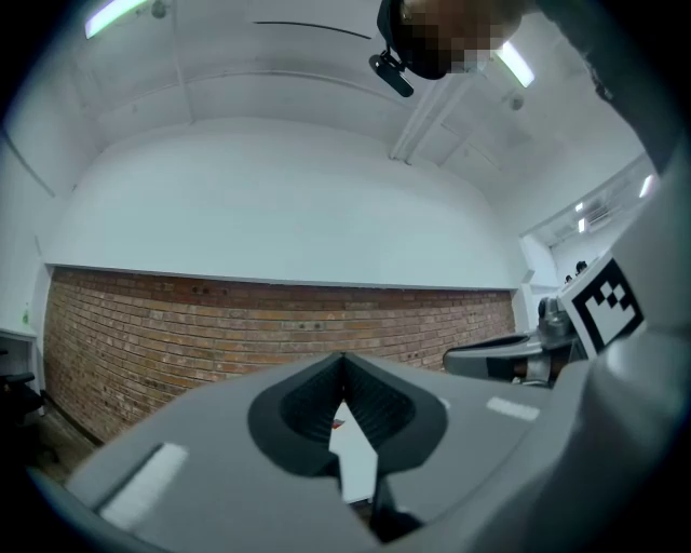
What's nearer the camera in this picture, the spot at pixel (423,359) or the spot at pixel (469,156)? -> spot at pixel (423,359)
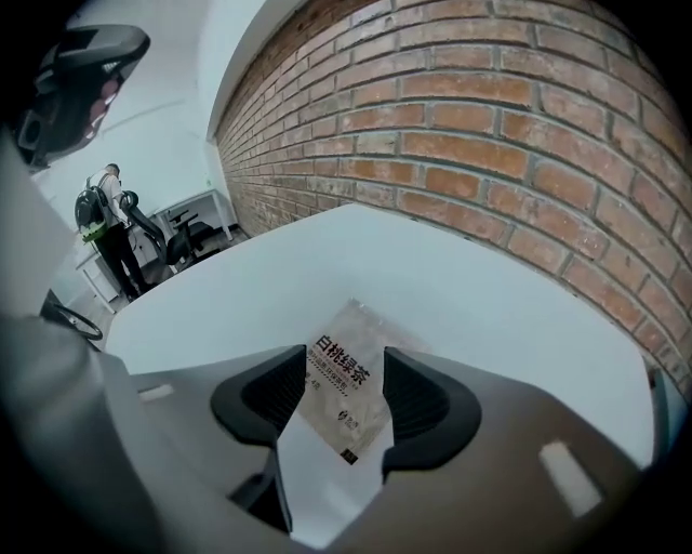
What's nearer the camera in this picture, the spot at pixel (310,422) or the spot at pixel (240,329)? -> spot at pixel (310,422)
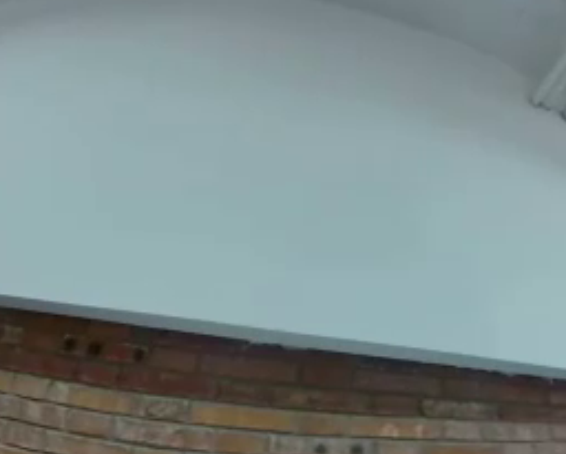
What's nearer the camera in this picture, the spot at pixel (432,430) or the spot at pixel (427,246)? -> spot at pixel (432,430)
